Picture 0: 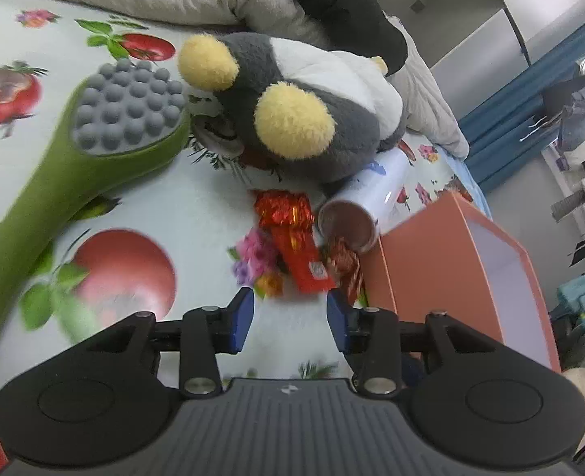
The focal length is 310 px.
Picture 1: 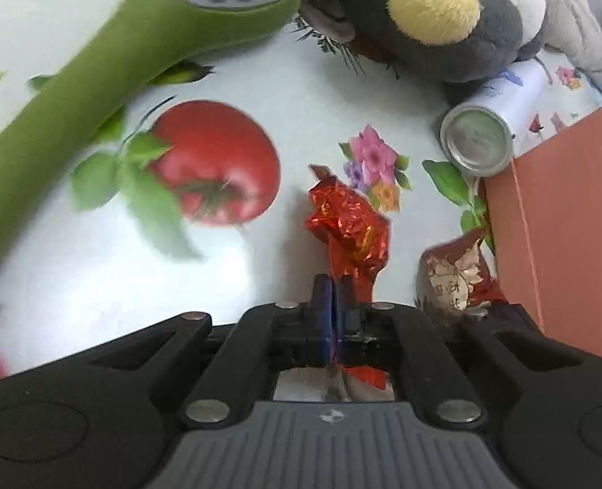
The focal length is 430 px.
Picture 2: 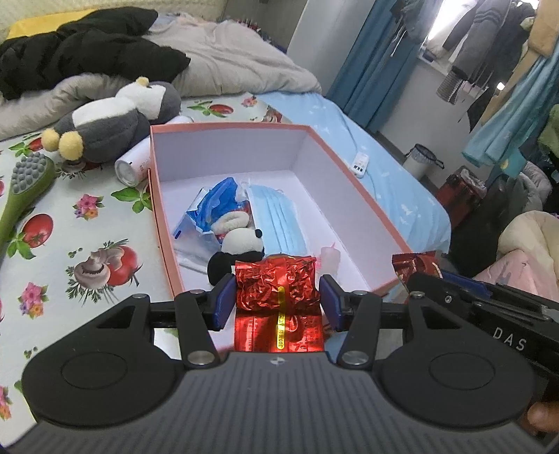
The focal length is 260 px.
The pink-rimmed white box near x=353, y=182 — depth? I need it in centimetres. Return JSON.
{"estimate_cm": 42.6}
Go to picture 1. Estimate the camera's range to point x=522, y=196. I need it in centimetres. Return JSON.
{"estimate_cm": 29.3}
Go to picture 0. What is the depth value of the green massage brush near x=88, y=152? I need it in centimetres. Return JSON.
{"estimate_cm": 15.0}
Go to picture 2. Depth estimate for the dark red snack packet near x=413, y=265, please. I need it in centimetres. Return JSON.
{"estimate_cm": 18.4}
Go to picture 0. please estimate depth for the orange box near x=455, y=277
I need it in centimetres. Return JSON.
{"estimate_cm": 22.2}
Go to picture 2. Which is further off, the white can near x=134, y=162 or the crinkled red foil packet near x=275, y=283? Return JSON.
{"estimate": "white can"}
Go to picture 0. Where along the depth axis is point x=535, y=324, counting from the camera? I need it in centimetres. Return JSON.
{"estimate_cm": 35.6}
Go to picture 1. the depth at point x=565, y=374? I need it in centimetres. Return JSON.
{"estimate_cm": 6.2}
